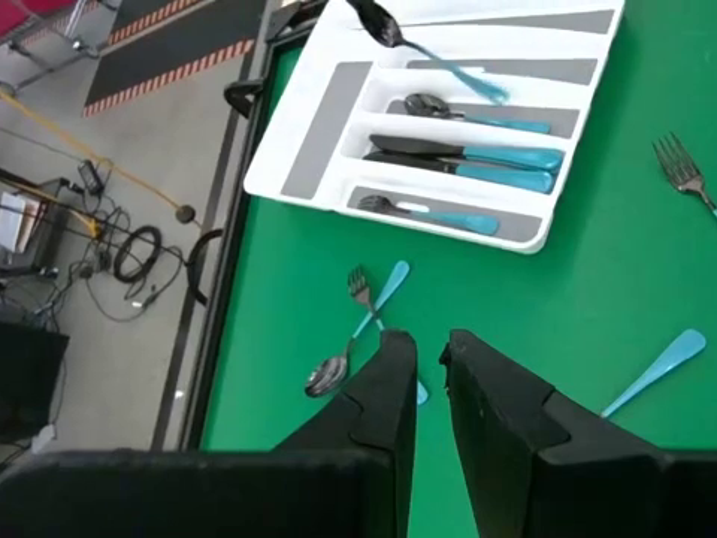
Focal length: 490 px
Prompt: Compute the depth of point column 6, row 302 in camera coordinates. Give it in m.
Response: 2.52 metres.

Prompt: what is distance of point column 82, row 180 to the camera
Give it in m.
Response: 2.85 metres.

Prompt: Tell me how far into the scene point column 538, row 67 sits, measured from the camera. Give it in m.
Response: 0.50 metres.

